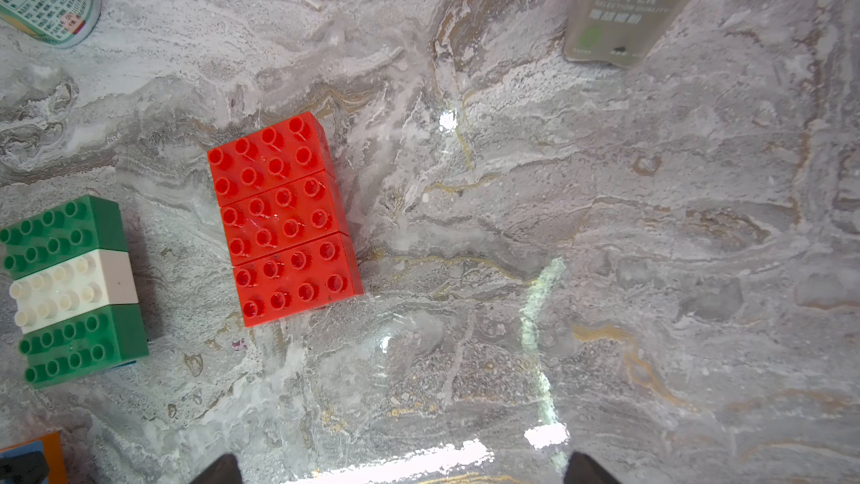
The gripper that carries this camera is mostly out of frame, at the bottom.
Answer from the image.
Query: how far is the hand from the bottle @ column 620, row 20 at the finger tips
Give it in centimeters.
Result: ~20.7 centimeters.
